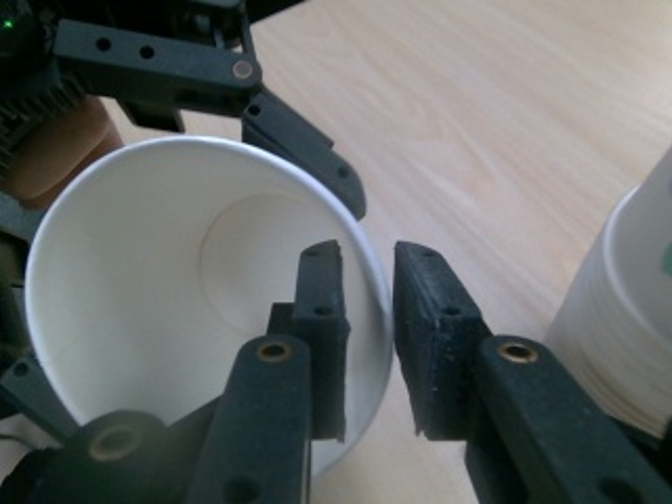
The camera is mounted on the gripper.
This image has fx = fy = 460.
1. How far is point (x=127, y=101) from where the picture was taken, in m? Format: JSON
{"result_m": 0.124}
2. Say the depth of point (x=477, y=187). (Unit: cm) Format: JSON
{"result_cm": 27.7}
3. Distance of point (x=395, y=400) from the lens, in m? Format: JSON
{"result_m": 0.214}
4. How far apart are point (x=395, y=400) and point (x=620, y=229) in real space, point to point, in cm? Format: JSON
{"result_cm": 12.7}
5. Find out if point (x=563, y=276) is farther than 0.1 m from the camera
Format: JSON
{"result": true}
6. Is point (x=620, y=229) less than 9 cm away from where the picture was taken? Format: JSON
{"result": false}
